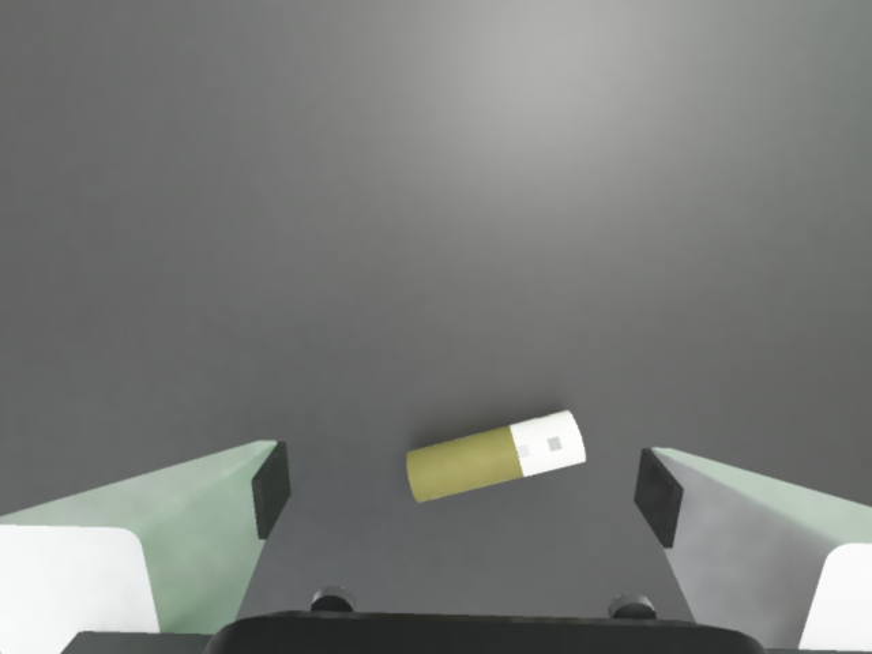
* **the battery seen at (495,457) lateral offset relative to the gripper:** 1.6 cm to the right.
* **required fingertip move to reach point (656,87):** 7.1 cm to the right; 10.0 cm up; 8.5 cm forward.
* **TCP approach offset of the battery seen at (495,457):** 6.2 cm.
* **point (237,37) lateral offset from jaws:** 7.7 cm to the left.
